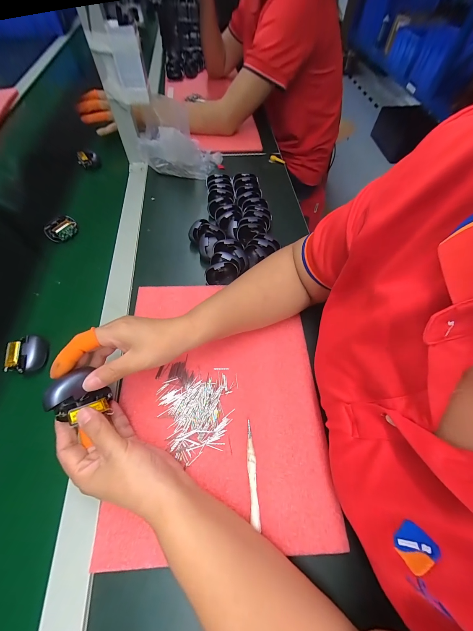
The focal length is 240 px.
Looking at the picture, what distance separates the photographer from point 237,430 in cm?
30.7

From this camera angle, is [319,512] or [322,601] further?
[319,512]

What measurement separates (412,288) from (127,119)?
0.65m

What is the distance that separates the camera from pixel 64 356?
0.25m

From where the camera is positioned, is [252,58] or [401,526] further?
[252,58]

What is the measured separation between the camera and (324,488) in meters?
0.28

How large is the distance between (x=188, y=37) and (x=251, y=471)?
145.5 cm

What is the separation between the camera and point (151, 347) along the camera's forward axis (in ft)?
0.88

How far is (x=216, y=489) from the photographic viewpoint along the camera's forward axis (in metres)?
0.28

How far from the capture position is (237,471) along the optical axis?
28.7cm

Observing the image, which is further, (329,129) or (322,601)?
(329,129)

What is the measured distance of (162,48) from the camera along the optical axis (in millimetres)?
967

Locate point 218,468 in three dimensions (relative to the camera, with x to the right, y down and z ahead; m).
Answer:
(-0.021, 0.180, 0.287)

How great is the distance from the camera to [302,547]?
0.836ft

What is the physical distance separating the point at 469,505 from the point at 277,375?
0.23m

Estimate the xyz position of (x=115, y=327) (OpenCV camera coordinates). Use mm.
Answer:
(-129, 12, 259)

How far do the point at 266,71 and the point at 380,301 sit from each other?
67.8 centimetres

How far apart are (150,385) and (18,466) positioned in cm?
39.2

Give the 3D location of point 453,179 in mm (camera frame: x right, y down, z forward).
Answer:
(146, -91, 165)

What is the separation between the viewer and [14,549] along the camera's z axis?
0.40 m

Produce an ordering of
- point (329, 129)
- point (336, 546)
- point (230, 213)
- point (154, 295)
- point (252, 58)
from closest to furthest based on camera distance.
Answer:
point (336, 546) → point (154, 295) → point (230, 213) → point (252, 58) → point (329, 129)

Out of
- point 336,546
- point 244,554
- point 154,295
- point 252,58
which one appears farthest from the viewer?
point 252,58

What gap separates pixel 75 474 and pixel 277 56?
877mm
